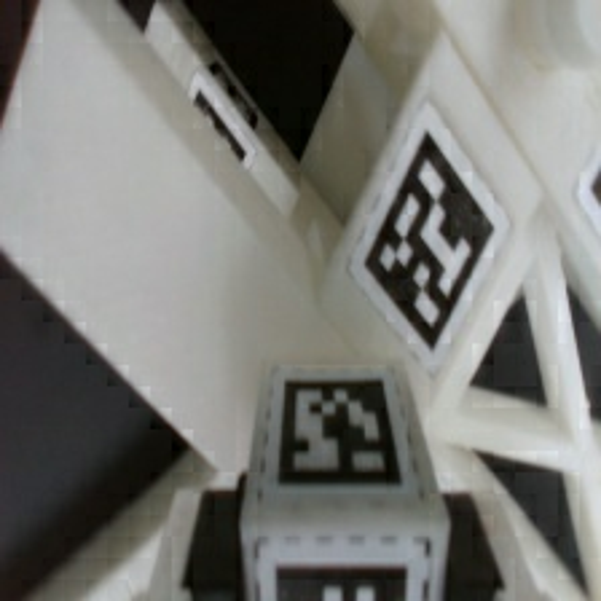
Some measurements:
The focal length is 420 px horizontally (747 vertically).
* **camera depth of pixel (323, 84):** 7.0 in
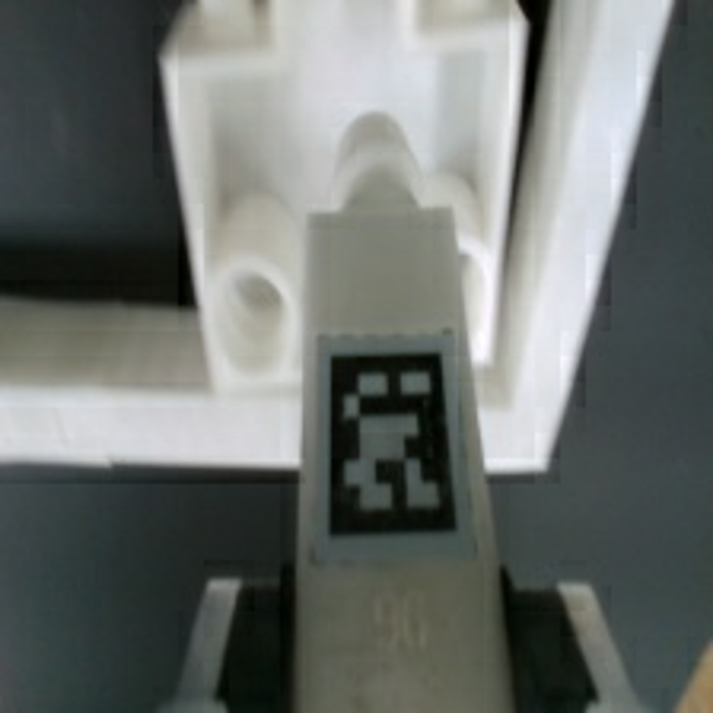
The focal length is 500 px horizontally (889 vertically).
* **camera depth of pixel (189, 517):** 9.5 in
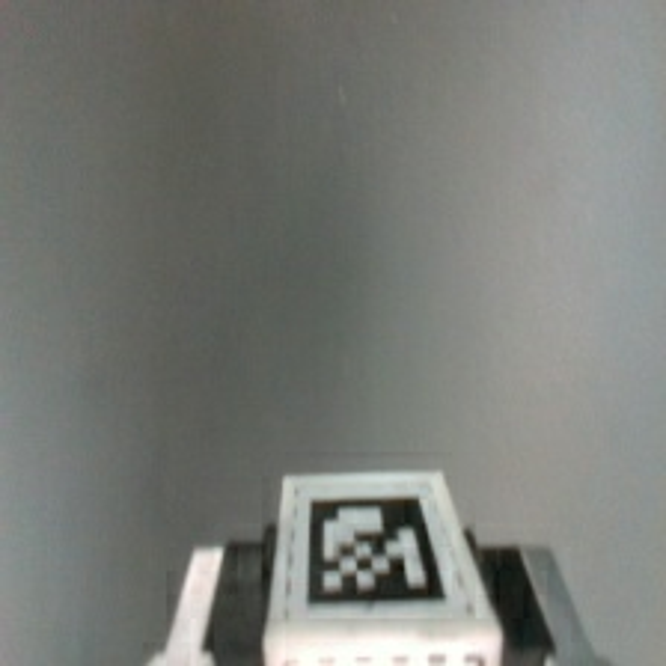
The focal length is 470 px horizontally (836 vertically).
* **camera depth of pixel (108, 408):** 6.6 in
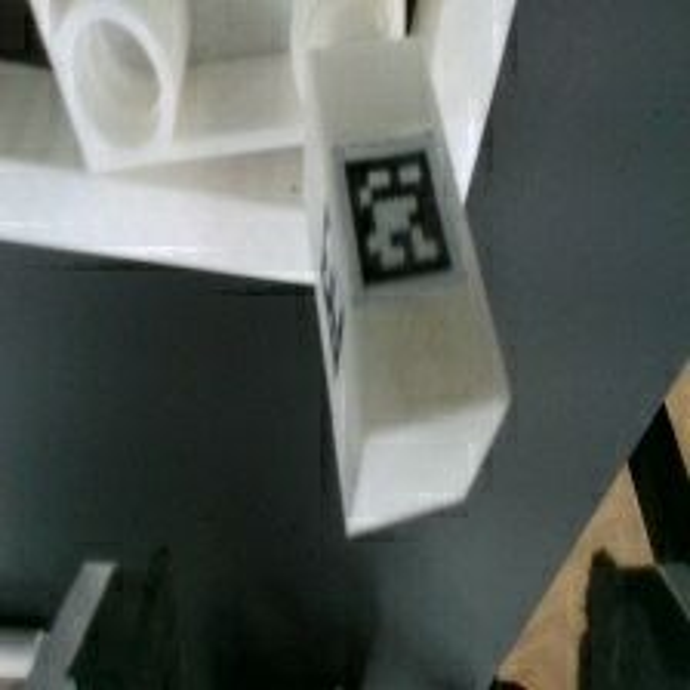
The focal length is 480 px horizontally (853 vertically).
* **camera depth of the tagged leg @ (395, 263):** 4.0 in
